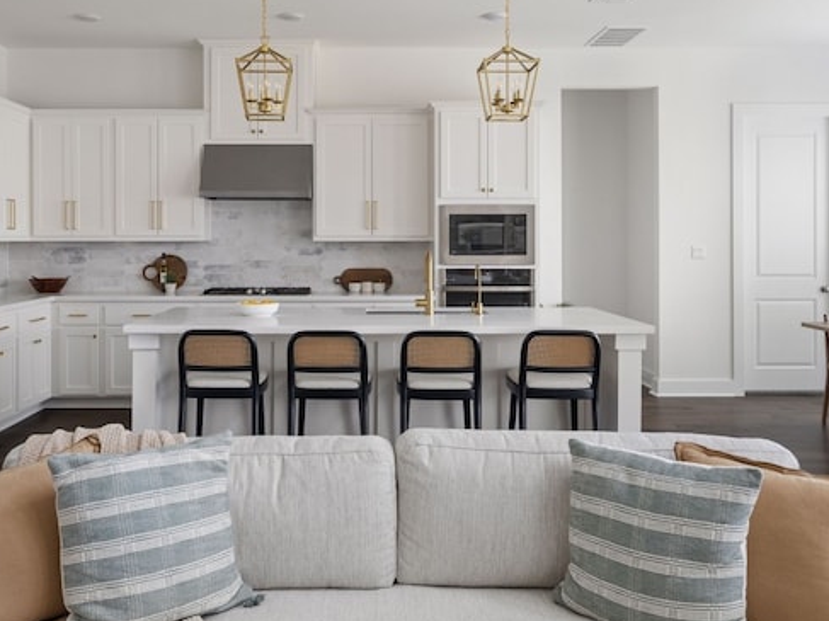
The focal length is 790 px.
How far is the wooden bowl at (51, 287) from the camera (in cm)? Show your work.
Opposite edges: (28, 281), (68, 282)
True span ≈ 32.4 cm
Apparent span = √((68 − 28)² + (282 − 281)²) = 40 px
Depth = focal length × true span / apparent span = 790 × 32.4 / 40 = 639.9 cm
